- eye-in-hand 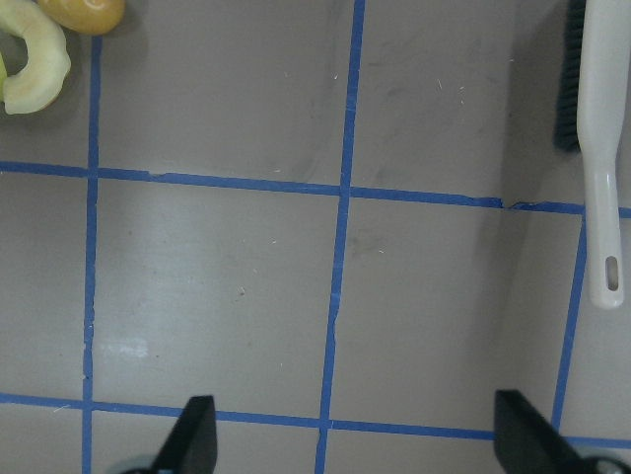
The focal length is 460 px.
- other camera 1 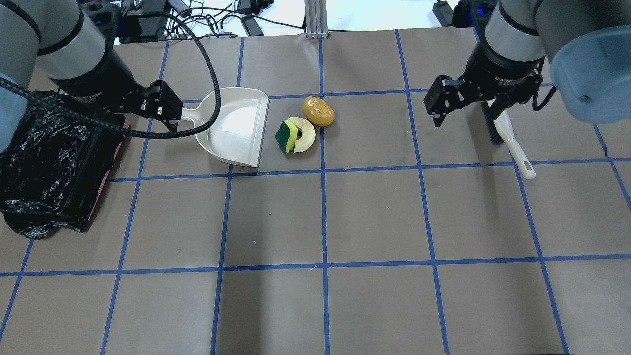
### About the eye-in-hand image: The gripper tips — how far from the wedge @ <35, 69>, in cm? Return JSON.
{"value_cm": 41.0}

